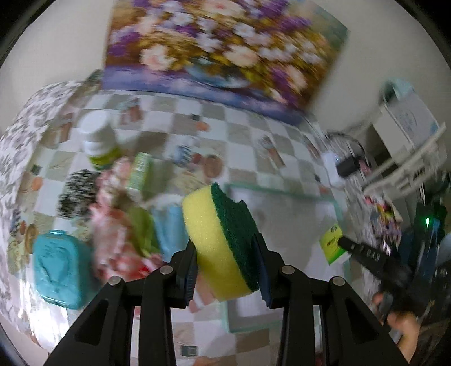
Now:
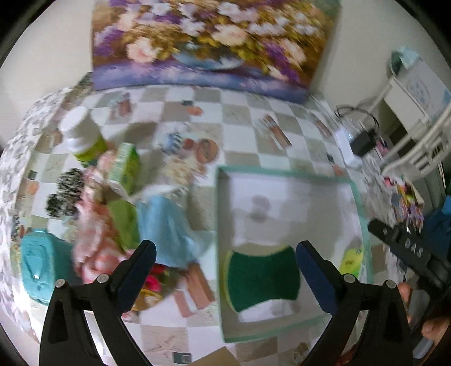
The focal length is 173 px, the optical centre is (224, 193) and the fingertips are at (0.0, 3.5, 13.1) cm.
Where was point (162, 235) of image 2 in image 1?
[182, 241]
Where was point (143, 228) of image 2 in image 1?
[162, 233]
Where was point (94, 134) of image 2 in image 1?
[111, 140]
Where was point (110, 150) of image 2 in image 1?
[125, 156]
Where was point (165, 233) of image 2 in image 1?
[183, 239]
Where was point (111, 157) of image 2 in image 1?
[128, 164]
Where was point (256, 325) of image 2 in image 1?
[252, 319]
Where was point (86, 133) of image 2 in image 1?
[106, 138]
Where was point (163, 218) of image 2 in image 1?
[182, 226]
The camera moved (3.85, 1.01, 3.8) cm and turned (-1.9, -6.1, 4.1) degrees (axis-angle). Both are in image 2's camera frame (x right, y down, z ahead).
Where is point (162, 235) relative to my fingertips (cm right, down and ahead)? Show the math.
In image 1: (182, 241)
Lens distortion: small
Corrected for the turn = (182, 241) rotated by (1.9, 6.1, -4.1) degrees = (205, 236)
Disparity in x = 205 − 162 = 43 px
Pixels from centre = 205 − 224 = -19 px
Depth = (focal length × move right − pixels from centre × move ahead) / disparity = (173 × 3.85 − (-19) × 3.8) / 43 = (666.05 − (-72.2)) / 43 = 738.25 / 43 = 17.2 cm
Right of the camera ≈ -6.6 cm
Down from the camera ≈ 4.4 cm
Offset = (right, down, depth) − fingertips = (-6.6, 4.4, 17.2) − (0.0, 3.5, 13.1) = (-6.6, 0.9, 4.1) cm
Between the fingers? no
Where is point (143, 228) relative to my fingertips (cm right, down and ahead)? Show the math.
In image 1: (162, 233)
Lens distortion: too large to triangulate
Depth ≈ 17.3 cm
Right of the camera ≈ -8.9 cm
Down from the camera ≈ 3.8 cm
Offset = (right, down, depth) − fingertips = (-8.9, 3.8, 17.3) − (0.0, 3.5, 13.1) = (-8.9, 0.3, 4.2) cm
Between the fingers? no
